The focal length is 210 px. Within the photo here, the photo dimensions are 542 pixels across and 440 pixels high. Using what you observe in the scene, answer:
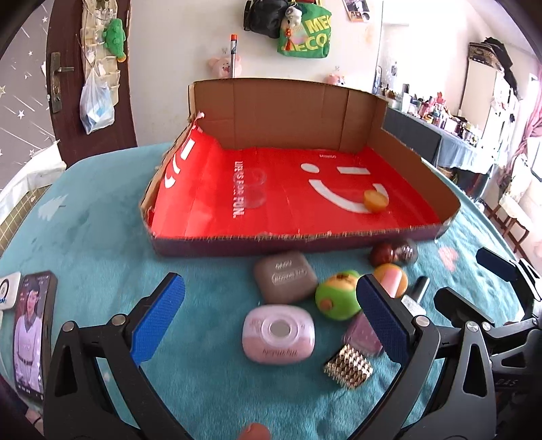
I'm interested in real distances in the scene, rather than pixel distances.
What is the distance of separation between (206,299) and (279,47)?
1337mm

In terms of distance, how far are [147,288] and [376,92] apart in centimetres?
181.0

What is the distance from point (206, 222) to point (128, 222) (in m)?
0.108

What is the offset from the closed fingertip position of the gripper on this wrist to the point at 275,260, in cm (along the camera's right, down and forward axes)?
(0.6, 0.4, 4.7)

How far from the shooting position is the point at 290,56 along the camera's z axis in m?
0.997

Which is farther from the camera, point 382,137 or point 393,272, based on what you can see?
point 382,137

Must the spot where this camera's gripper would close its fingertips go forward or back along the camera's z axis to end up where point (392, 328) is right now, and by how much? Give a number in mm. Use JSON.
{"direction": "back", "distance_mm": 65}

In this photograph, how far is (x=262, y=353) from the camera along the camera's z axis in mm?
115

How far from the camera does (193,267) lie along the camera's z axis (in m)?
0.184

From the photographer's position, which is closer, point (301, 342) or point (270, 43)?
point (301, 342)

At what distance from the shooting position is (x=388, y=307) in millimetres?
74

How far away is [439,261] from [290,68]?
4.506 ft

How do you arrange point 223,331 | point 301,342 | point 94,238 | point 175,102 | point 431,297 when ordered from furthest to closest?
point 175,102 > point 94,238 > point 431,297 > point 223,331 > point 301,342

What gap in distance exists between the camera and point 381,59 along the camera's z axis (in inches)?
42.89

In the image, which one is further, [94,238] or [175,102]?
[175,102]

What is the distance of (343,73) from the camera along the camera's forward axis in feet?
3.831

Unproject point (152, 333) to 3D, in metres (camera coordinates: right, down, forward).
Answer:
(-0.049, 0.050, 0.068)

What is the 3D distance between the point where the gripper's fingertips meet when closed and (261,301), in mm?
50

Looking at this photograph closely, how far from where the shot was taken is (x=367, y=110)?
35.0cm

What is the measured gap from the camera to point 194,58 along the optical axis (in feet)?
3.168

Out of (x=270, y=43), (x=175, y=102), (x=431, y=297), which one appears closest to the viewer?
(x=431, y=297)

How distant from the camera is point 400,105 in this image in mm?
1235

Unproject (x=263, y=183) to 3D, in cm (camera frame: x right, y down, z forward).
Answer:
(-0.8, -4.5, 29.2)

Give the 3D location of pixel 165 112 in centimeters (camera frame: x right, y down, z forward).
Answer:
(-70.2, -70.1, 116.7)

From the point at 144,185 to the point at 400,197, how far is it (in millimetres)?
411

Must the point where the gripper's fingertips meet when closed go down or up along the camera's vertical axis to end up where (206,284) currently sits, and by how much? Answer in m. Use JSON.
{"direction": "down", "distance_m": 0.026}

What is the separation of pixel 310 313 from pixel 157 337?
124mm
